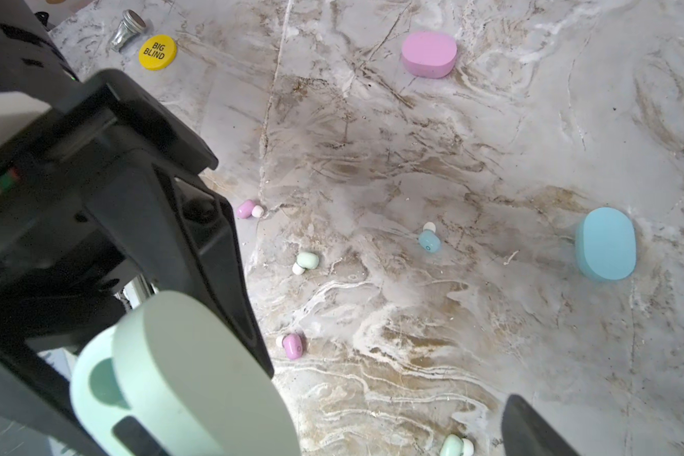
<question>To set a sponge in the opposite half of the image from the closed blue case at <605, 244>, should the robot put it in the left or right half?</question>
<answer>Left</answer>
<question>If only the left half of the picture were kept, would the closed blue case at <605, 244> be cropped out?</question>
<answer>Yes</answer>
